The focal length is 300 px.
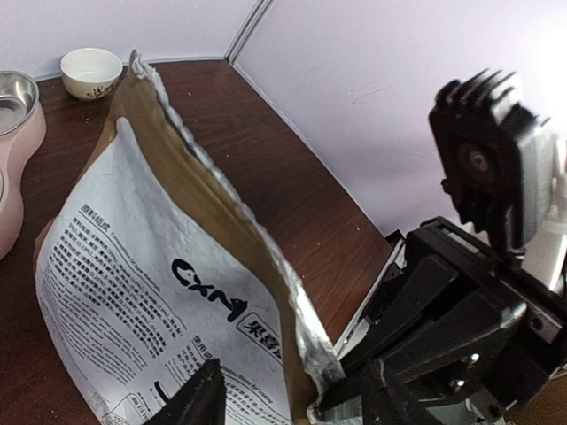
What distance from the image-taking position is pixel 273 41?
2.400ft

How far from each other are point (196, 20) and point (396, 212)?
2.311 feet

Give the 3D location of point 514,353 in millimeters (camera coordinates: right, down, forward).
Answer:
(96, 57, 95)

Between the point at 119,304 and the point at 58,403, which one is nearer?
the point at 119,304

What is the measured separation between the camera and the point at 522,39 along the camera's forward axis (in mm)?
412

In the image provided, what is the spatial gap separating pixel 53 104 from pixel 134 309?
0.479 meters

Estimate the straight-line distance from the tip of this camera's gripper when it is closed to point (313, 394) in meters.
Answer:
0.022

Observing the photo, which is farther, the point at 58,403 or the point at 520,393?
the point at 58,403

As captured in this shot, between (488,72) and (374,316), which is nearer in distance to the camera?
(488,72)

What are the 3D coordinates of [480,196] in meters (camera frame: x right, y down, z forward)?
(0.063, -0.008, 0.085)

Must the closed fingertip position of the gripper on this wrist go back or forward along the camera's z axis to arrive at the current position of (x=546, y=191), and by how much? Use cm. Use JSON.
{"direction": "back", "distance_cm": 2.4}

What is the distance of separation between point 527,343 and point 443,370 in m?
0.040

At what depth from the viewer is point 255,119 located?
685 millimetres

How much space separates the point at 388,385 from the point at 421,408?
0.042 feet

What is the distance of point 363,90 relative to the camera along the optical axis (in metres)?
0.662

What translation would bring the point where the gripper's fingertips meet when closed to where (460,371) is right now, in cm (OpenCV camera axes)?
(7.1, 1.1, 0.9)

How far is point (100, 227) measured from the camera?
0.137 meters

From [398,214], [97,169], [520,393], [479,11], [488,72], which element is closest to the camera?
[488,72]

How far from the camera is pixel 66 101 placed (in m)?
0.400

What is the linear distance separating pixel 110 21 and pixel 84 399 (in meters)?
0.638

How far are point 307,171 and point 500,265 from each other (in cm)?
59.4

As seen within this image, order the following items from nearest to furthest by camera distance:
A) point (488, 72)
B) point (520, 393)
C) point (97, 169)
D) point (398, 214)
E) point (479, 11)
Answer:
point (488, 72), point (520, 393), point (97, 169), point (479, 11), point (398, 214)

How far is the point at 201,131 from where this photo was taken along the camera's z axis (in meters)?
0.556

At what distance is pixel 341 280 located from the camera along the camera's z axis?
559mm

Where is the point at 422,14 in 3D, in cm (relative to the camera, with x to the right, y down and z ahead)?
(29.1, -46.0, 51.1)

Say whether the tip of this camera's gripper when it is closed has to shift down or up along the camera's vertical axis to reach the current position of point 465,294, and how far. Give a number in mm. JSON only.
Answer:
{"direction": "up", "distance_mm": 21}

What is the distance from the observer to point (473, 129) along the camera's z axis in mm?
70
